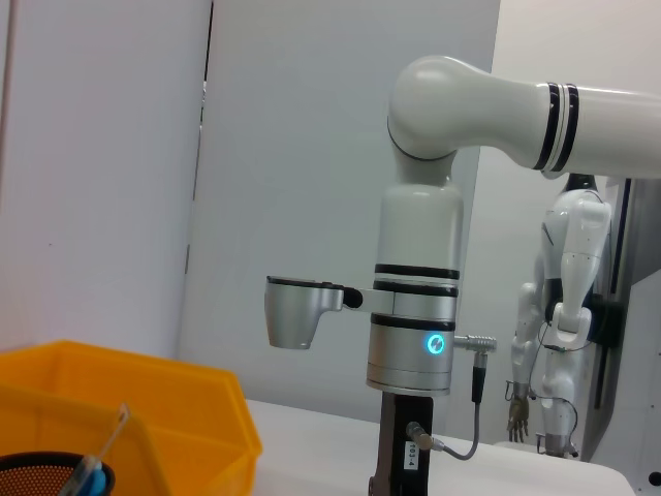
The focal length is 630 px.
Seen from the camera, of the point at x=102, y=323 and the bin seen at x=156, y=413 the further one is the point at x=102, y=323.
Between the point at x=534, y=426 and the point at x=630, y=286, the one lying at greater depth is the point at x=534, y=426.
The distance between the lens and the point at x=44, y=188 is 2.0 ft.
When the point at x=534, y=63 and the point at x=646, y=374 are compared by camera distance, the farther is the point at x=534, y=63.
Measured point to point, the point at x=44, y=188 and the bin seen at x=156, y=413 are 0.8 ft apart.
